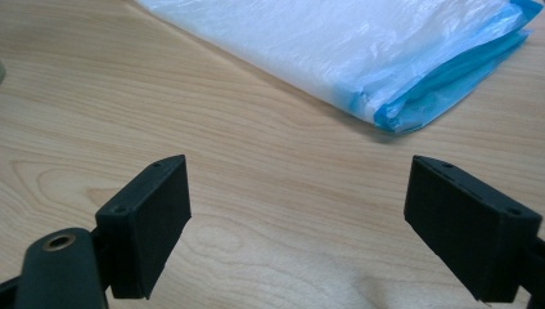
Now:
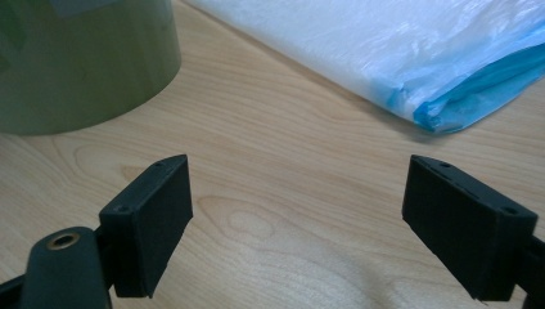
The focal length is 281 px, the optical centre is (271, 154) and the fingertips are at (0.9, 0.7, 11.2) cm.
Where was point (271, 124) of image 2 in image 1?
[239, 135]
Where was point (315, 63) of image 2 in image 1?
[280, 71]
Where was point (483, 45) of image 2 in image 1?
[438, 44]
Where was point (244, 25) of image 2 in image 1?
[210, 35]
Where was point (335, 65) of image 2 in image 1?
[298, 71]
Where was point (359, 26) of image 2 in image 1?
[321, 29]
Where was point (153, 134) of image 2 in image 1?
[120, 153]
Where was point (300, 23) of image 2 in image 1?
[264, 30]
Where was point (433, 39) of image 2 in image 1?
[391, 40]
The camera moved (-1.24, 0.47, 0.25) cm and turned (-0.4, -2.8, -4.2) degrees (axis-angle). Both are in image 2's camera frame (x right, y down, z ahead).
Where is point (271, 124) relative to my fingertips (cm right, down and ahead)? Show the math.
Match in image 1: (239, 135)
Lens distortion: small
Corrected for the turn = (239, 135) rotated by (0.4, 2.8, 4.2) degrees = (254, 131)
Parallax in x = 254 - 271 = -17 px
Pixels from centre = 254 - 271 = -17 px
Depth = (focal length · move right - pixels from centre · move ahead) / parallax = (281 · (-1.24) - (-17) · 0.25) / (-17) = (-348.44 - (-4.25)) / (-17) = -344.19 / (-17) = 20.2 cm
Right of the camera = (x - centre x) · depth / focal length = (271 - 271) · 20.2 / 281 = 0.0 cm
Down from the camera = (y - centre y) · depth / focal length = (124 - 154) · 20.2 / 281 = -2.2 cm
From the fingertips = (right, down, depth) - fingertips = (0.0, -2.2, 20.2) - (0.9, 0.7, 11.2) = (-0.9, -2.9, 9.0) cm
Between the fingers? no
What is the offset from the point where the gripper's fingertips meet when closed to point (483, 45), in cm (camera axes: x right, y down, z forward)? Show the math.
Match in image 1: (438, 44)
Lens distortion: small, but the parallax is too slight for a reliable depth
Estimated depth ≈ 21.4 cm
Right of the camera ≈ 16.4 cm
Down from the camera ≈ -8.4 cm
From the fingertips = (right, down, depth) - fingertips = (16.4, -8.4, 21.4) - (0.9, 0.7, 11.2) = (15.5, -9.1, 10.2) cm
Between the fingers? no
